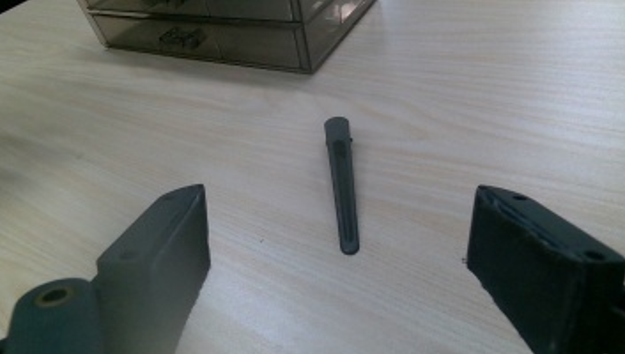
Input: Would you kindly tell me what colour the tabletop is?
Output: The tabletop is a pale beige, light wood colour.
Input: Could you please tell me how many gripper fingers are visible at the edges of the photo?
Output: There are two gripper fingers visible, one on each side.
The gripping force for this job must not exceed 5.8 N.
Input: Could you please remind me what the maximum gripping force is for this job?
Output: The maximum gripping force is 5.8 N.
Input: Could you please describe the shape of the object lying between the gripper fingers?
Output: Long, thin and slightly tapered
Input: Need the closer of the spot at (379, 287) and the black hair clip located at (340, 184) to the camera.
Output: The spot at (379, 287).
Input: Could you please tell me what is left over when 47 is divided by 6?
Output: A remainder of 5
